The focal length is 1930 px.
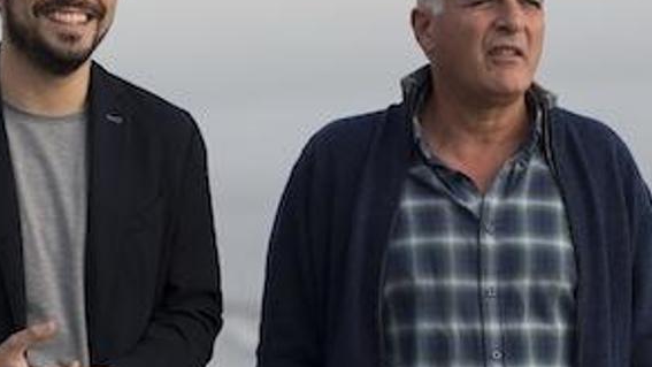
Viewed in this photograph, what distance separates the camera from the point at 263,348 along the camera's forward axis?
12.1 ft

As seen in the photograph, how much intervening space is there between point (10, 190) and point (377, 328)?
71 centimetres

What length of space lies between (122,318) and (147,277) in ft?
0.31

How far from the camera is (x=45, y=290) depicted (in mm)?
3443

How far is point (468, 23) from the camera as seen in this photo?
137 inches

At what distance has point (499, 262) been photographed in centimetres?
348

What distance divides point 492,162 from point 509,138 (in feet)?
0.20

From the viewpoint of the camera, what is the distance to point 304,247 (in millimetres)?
3664

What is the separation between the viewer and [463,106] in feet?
11.7

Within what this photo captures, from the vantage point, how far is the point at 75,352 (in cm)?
345

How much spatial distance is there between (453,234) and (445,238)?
17 mm

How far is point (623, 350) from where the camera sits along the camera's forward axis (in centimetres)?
356

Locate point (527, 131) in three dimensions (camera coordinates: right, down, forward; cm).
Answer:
(38, -10, 360)

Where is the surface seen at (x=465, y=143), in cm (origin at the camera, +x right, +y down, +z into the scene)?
(26, -7, 360)

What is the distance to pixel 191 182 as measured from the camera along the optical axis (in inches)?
142

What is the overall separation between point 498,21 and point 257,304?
13579mm

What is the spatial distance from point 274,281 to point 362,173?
28 cm

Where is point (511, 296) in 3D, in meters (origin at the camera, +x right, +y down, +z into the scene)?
(0.33, 0.20, 3.47)
